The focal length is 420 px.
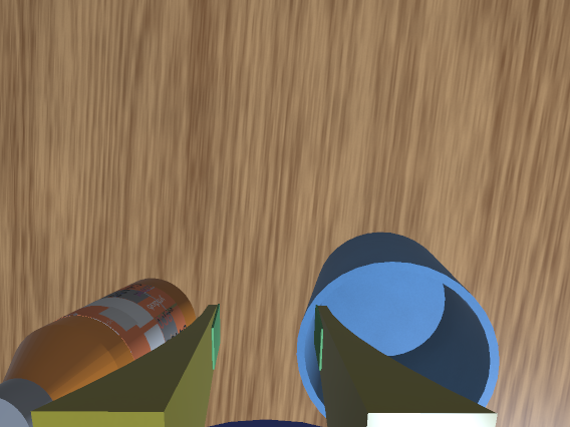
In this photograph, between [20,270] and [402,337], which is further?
[20,270]

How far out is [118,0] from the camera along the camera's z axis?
24.7 cm

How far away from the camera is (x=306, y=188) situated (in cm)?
23.9

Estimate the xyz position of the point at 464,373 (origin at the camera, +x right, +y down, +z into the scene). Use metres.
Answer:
(0.073, 0.066, 0.174)

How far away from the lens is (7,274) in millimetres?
276

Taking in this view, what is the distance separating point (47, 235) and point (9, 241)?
0.029 meters

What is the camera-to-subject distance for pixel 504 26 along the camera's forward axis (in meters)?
0.216

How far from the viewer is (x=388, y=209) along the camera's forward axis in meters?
0.232

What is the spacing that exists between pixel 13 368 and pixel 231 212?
0.420ft

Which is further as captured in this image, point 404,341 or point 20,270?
point 20,270

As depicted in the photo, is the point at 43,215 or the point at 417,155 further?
the point at 43,215

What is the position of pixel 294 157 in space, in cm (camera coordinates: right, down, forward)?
(0.5, -3.1, 23.8)

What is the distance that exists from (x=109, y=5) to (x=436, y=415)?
267 millimetres

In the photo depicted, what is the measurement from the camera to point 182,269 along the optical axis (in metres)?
0.255

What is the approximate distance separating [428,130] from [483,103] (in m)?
0.030

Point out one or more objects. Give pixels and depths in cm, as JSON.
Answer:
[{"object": "mug", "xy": [402, 316], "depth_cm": 23.2}, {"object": "bottle", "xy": [69, 364], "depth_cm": 16.4}]

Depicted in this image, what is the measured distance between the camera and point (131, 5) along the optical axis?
24.6 cm

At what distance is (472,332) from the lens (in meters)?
0.174
